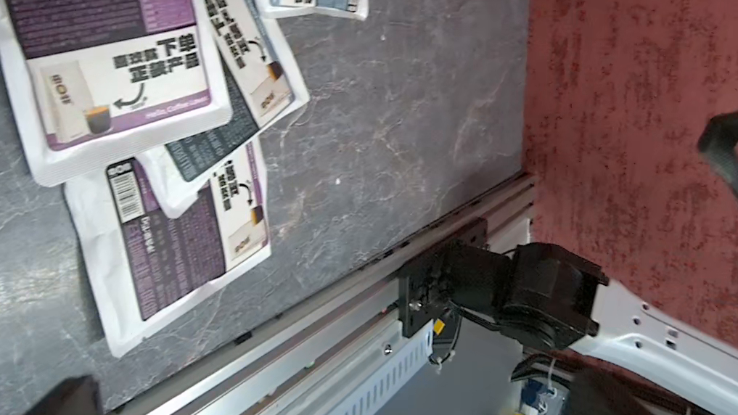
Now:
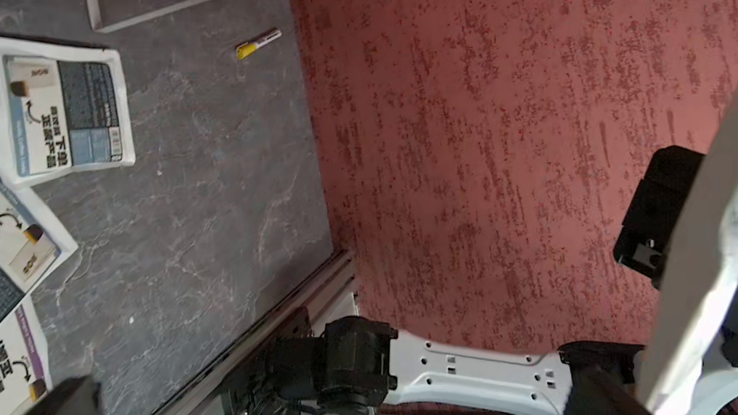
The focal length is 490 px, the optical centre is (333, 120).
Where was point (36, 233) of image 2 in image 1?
[277, 72]
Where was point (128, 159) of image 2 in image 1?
[360, 14]
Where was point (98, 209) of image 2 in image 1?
[326, 59]
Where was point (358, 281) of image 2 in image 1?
[536, 209]
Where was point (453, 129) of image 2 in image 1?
[716, 66]
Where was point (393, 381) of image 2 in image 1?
[594, 328]
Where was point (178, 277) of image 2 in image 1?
[383, 152]
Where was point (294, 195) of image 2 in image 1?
[498, 100]
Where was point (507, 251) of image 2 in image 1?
out of view
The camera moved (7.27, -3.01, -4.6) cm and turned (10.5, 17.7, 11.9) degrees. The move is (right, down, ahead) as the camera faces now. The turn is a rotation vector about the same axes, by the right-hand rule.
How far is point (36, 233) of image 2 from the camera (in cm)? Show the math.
Same point in image 1: (277, 72)
Lens distortion: small
Corrected for the turn = (277, 72) rotated by (-10.5, -17.7, -11.9) degrees = (113, 193)
Shift in x = 113 - 36 = 77 px
Pixels from centre = 113 - 333 = -220 px
Depth = (focal length × move right - pixels from centre × move ahead) / shift = (490 × 7.27 - (-220) × (-4.6)) / 77 = (3562.3 - 1012) / 77 = 2550.3 / 77 = 33.1 cm
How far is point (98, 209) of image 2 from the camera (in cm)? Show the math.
Same point in image 1: (326, 59)
Lens distortion: small
Corrected for the turn = (326, 59) rotated by (-10.5, -17.7, -11.9) degrees = (166, 168)
Shift in x = 166 - 98 = 68 px
Pixels from centre = 166 - 333 = -167 px
Depth = (focal length × move right - pixels from centre × move ahead) / shift = (490 × 7.27 - (-167) × (-4.6)) / 68 = (3562.3 - 768.2) / 68 = 2794.1 / 68 = 41.1 cm
